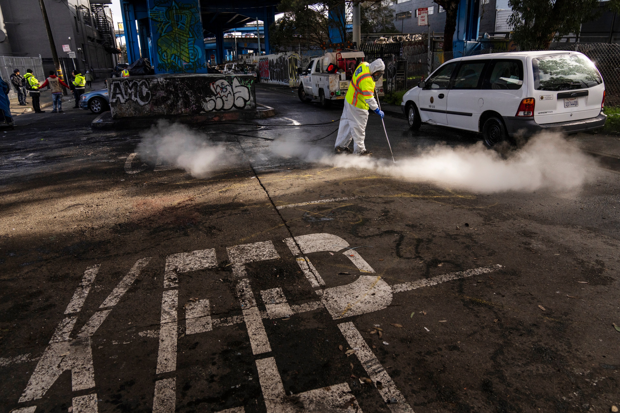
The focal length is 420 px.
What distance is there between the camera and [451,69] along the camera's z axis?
9414 millimetres

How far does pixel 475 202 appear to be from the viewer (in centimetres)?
554

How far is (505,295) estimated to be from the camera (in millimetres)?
3371

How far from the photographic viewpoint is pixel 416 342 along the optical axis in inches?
113

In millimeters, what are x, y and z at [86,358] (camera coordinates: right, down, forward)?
(-1496, 1020, 2785)

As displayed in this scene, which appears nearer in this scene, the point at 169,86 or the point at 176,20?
the point at 169,86

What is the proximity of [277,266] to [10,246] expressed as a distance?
3.08 meters

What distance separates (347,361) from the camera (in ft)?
8.84

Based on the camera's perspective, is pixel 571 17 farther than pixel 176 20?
No

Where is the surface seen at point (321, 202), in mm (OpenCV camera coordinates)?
(154, -54, 5688)

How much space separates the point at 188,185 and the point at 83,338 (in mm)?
3979

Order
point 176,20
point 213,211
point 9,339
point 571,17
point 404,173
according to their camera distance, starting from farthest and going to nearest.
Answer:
1. point 176,20
2. point 571,17
3. point 404,173
4. point 213,211
5. point 9,339

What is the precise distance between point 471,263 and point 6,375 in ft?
12.2

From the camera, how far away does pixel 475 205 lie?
541 centimetres

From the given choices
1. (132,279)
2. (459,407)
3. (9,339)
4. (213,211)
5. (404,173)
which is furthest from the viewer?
(404,173)

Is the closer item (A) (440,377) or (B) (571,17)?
(A) (440,377)

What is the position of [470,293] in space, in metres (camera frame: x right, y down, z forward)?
(1.32, 0.71, 3.42)

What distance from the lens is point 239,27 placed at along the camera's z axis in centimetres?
6725

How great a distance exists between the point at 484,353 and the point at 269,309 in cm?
157

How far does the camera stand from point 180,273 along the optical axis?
152 inches

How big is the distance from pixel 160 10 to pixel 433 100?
11.4m

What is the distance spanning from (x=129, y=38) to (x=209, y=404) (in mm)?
49037

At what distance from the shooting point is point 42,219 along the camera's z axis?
17.7 feet
